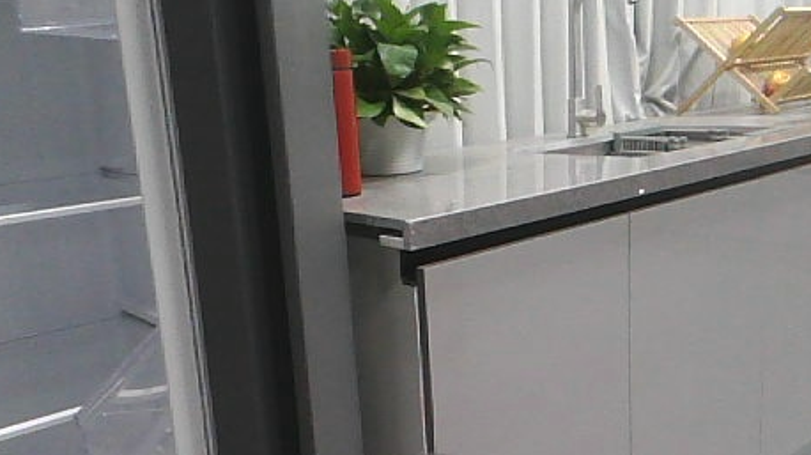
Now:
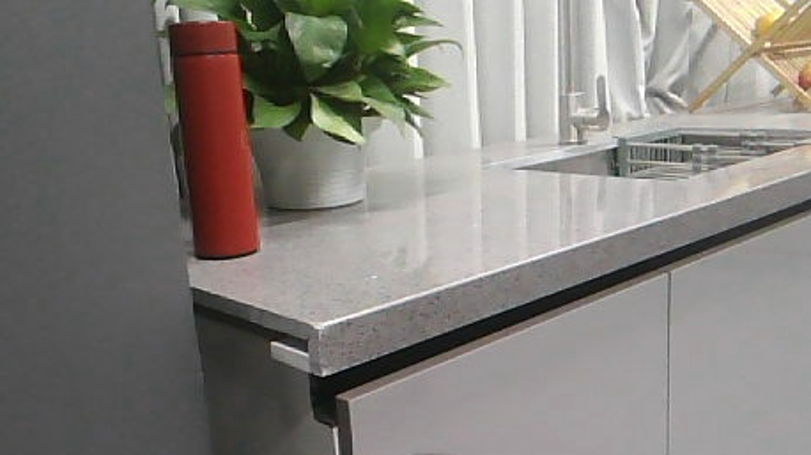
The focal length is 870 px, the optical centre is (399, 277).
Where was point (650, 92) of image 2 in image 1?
[646, 99]
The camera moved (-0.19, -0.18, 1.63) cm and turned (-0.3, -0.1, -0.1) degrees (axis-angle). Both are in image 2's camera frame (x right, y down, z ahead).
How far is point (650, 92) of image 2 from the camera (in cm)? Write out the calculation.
Match in image 1: (646, 99)
Lens distortion: small
Corrected for the turn = (646, 99) rotated by (0.3, 0.1, 0.1) degrees = (648, 95)
Parallax in y = 95 - 92 = 3 px, too small to triangulate
Estimated depth: about 226.9 cm
